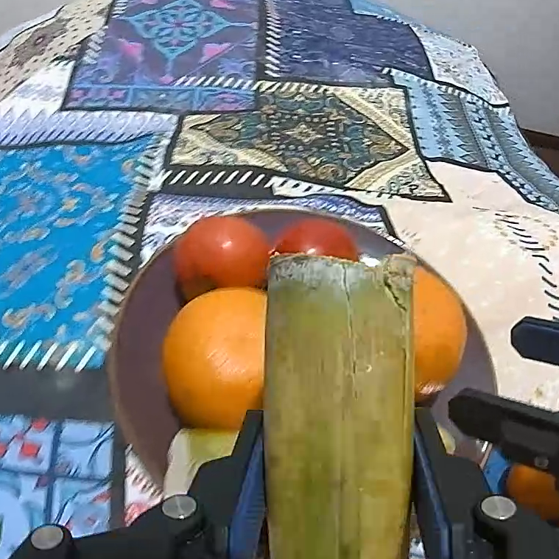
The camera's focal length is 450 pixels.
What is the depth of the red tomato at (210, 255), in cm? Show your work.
True size: about 4.7 cm
Edge pixels: (173, 263), (269, 245)
Apparent size = sqrt((269 - 173)^2 + (263 - 245)^2) = 98 px
Depth = focal length * true size / apparent size = 450 * 4.7 / 98 = 21.6 cm
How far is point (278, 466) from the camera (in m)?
0.091
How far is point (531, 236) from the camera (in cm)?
33.2
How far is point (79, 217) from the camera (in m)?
0.253
